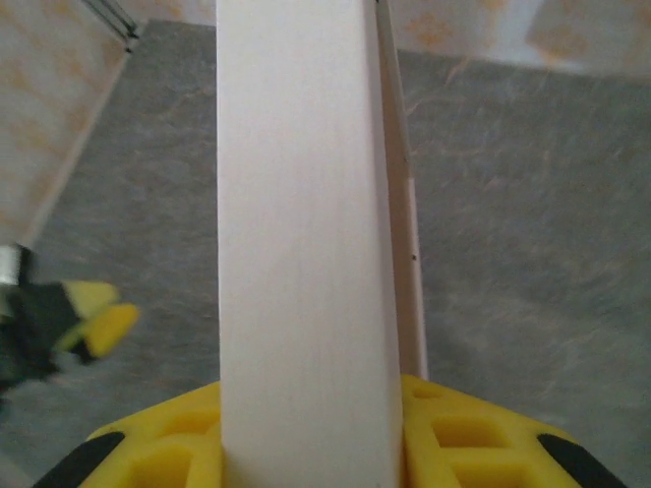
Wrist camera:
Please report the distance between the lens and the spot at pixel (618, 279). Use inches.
Approximately 15.1 inches.
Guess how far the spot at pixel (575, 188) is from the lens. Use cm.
41.7 centimetres from the camera.
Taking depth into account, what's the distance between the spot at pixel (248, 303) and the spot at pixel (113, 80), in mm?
Straight line: 768 millimetres.
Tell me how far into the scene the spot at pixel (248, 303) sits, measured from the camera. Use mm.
Roughly 61 millimetres from the viewpoint.
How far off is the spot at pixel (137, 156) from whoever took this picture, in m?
Depth: 0.612 metres.
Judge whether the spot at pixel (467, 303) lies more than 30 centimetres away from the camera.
yes
